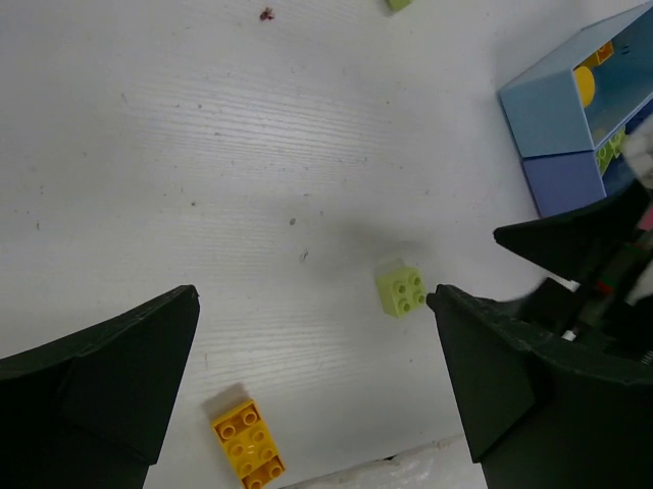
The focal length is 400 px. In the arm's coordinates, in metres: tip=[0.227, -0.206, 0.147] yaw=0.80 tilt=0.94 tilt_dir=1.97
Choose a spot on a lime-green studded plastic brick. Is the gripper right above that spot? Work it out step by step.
Lime-green studded plastic brick: pixel (402, 289)
Going straight down, the gripper lands at: (223, 265)
Offset right in the picture ~ 0.141 m
Offset up in the picture ~ -0.026 m
Picture right, in the arm's axes = (cos(yaw), sin(yaw)) = (cos(0.80), sin(0.80)) = (0.697, 0.717)
Picture up, in the arm's axes = (-sin(yaw), cos(yaw)) = (-0.717, 0.697)
Move = offset right * picture right + offset up * picture up = 0.141 * (0.697, 0.717) + (-0.026) * (-0.717, 0.697) = (0.117, 0.083) m
Goal = tip + move = (0.227, -0.206) + (0.117, 0.083) = (0.344, -0.123) m
Distance to move = sqrt(0.117**2 + 0.083**2) = 0.143 m
Lined up (within 0.02 m)? 0.143 >= 0.02, so no
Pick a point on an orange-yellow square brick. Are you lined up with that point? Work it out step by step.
Orange-yellow square brick: pixel (241, 430)
Going straight down, the gripper lands at: (223, 265)
Offset right in the picture ~ 0.006 m
Offset up in the picture ~ -0.113 m
Picture right, in the arm's axes = (cos(yaw), sin(yaw)) = (cos(0.80), sin(0.80)) = (0.697, 0.717)
Picture up, in the arm's axes = (-sin(yaw), cos(yaw)) = (-0.717, 0.697)
Move = offset right * picture right + offset up * picture up = 0.006 * (0.697, 0.717) + (-0.113) * (-0.717, 0.697) = (0.085, -0.074) m
Goal = tip + move = (0.227, -0.206) + (0.085, -0.074) = (0.312, -0.280) m
Distance to move = sqrt(0.085**2 + (-0.074)**2) = 0.113 m
Lined up (within 0.02 m)? 0.113 >= 0.02, so no
